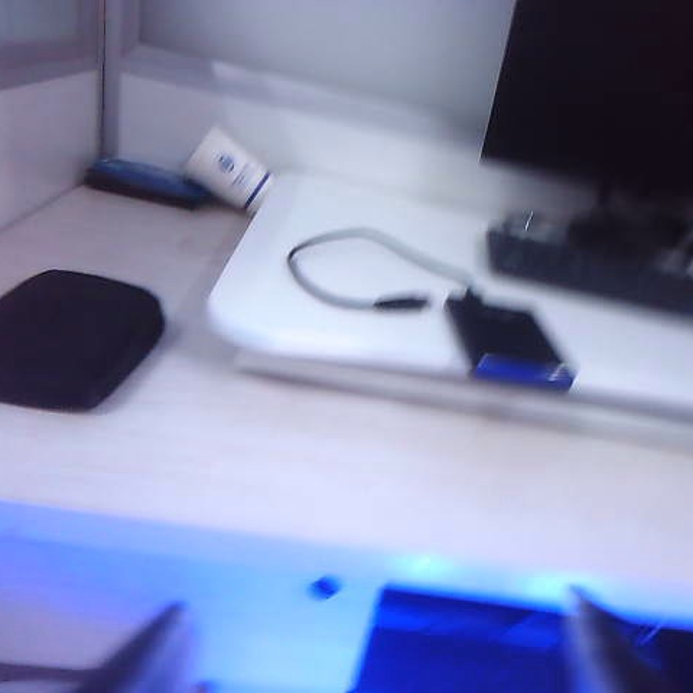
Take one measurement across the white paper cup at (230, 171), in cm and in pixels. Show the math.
Physical size ≈ 6.6 cm
Edge pixels: (214, 193), (246, 151)
Size in pixels = sqrt((246 - 214)^2 + (193 - 151)^2) = 53 px
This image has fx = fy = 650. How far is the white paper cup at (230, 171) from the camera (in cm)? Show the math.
Depth = focal length * physical size / size in pixels = 650 * 6.6 / 53 = 80.9 cm
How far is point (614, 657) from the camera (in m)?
0.081
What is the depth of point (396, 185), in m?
0.880
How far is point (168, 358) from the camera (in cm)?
49.4
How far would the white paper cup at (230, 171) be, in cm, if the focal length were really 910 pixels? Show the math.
Depth = focal length * physical size / size in pixels = 910 * 6.6 / 53 = 113.3 cm
